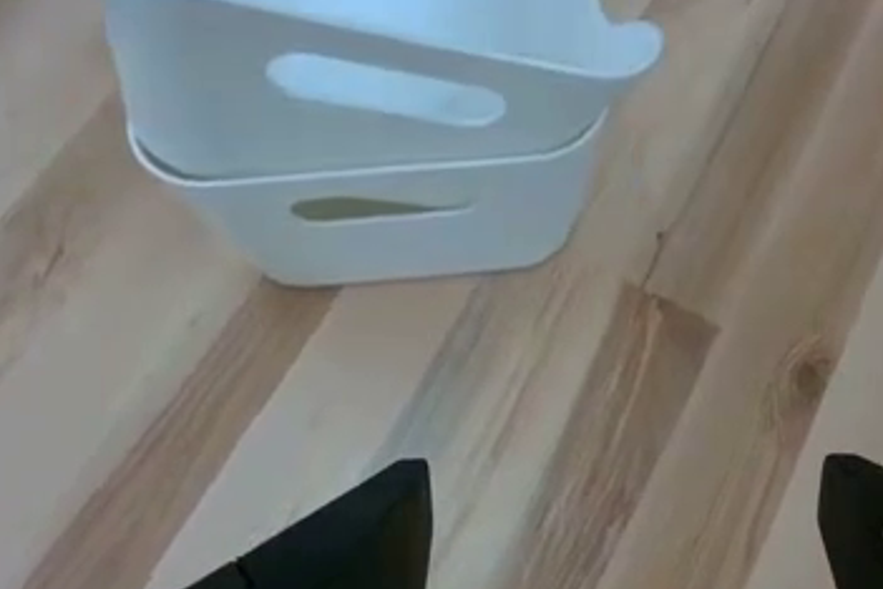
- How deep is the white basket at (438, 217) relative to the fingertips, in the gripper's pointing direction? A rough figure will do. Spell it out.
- Seventeen centimetres
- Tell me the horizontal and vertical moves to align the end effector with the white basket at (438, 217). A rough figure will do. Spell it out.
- Left five centimetres; up one centimetre
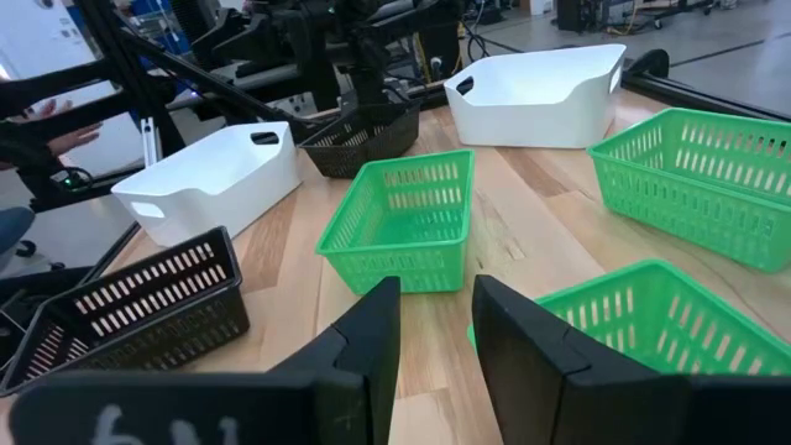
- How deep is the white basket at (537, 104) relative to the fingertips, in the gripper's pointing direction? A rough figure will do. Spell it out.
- Thirty-eight centimetres
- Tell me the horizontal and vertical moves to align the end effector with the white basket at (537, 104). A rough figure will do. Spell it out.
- Right fifteen centimetres; up two centimetres
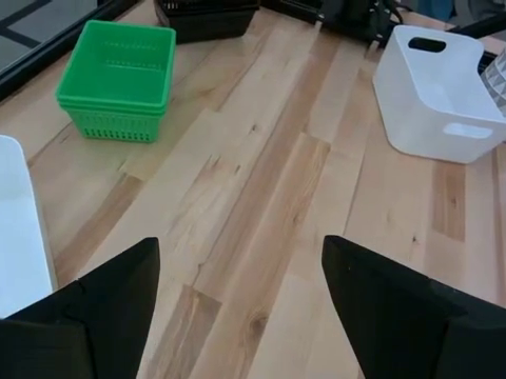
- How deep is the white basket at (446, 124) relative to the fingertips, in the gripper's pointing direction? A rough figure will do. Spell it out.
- Thirty-two centimetres
